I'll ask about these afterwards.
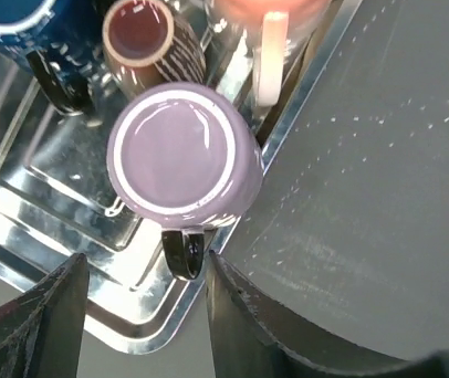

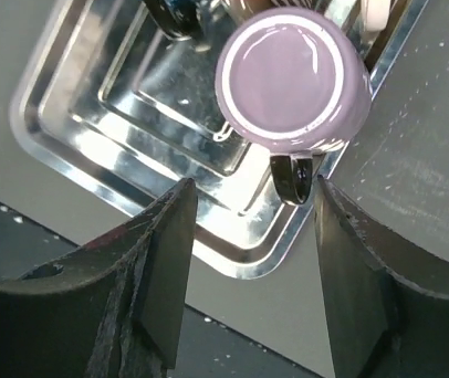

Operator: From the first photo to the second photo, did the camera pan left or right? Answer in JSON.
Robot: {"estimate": "left"}
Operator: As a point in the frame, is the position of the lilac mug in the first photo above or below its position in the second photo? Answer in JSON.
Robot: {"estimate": "below"}
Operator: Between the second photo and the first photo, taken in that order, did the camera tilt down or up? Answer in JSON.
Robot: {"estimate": "up"}
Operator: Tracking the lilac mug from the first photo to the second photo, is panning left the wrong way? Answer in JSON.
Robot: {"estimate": "yes"}
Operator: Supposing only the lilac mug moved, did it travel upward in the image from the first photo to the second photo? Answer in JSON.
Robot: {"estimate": "yes"}
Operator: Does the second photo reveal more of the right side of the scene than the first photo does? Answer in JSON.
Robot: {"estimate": "no"}
